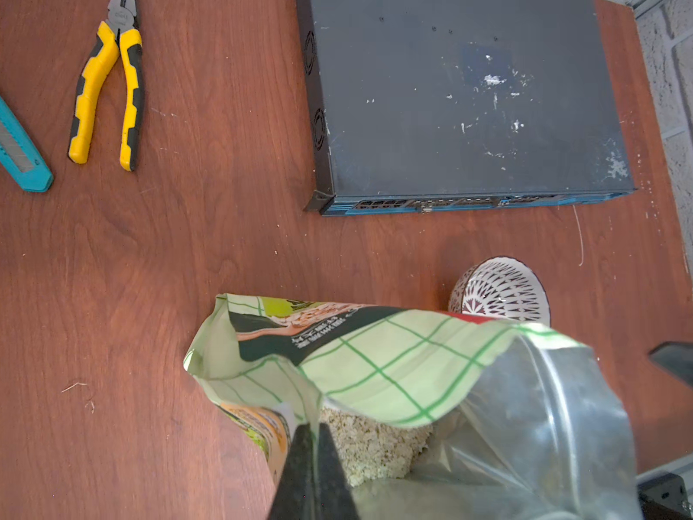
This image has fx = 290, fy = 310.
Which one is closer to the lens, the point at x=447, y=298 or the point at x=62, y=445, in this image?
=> The point at x=62, y=445.
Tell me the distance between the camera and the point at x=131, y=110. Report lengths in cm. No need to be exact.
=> 25 cm.
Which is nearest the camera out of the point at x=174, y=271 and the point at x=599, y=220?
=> The point at x=174, y=271.
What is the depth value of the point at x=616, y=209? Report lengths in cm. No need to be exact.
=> 50 cm.
